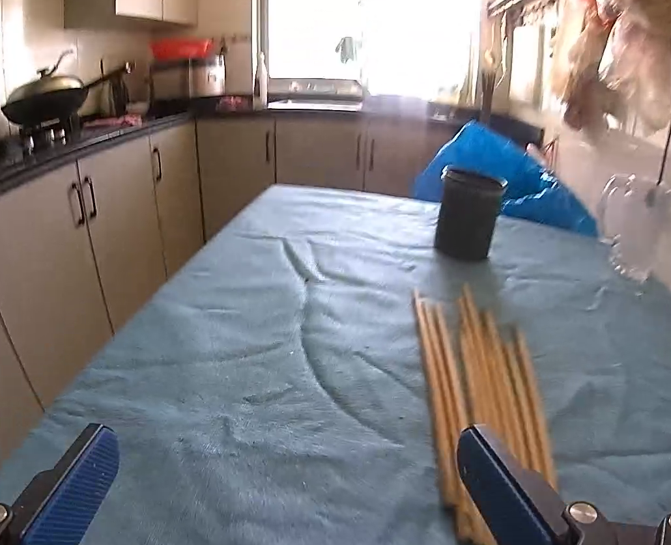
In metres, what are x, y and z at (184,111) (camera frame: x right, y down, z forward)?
(-0.624, -0.706, 1.536)

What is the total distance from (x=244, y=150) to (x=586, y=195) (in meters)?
1.297

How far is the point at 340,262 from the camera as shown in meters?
0.447

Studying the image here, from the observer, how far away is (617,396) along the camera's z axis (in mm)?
276

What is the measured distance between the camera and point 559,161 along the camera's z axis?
1211 mm

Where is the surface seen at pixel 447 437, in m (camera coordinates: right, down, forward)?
(0.073, 0.102, 0.231)

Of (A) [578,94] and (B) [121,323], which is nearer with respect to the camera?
(A) [578,94]

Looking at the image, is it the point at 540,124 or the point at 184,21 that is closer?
the point at 540,124

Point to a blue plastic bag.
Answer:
(509, 179)

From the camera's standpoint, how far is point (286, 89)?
2.011 m

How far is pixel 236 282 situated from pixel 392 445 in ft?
0.756

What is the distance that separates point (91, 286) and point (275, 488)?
42.96 inches

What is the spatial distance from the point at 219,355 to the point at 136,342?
7.3 cm

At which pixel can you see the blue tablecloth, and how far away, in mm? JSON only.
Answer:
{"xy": [268, 410], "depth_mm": 245}

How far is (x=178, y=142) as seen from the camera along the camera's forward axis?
1.447m

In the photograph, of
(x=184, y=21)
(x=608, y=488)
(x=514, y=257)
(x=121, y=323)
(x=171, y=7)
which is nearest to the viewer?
(x=608, y=488)

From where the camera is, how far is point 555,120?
4.096 ft

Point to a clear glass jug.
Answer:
[632, 231]

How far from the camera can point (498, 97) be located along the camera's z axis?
1.742 m

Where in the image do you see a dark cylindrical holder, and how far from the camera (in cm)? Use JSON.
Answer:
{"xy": [468, 213], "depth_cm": 45.5}

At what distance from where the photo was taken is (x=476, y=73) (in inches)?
69.94
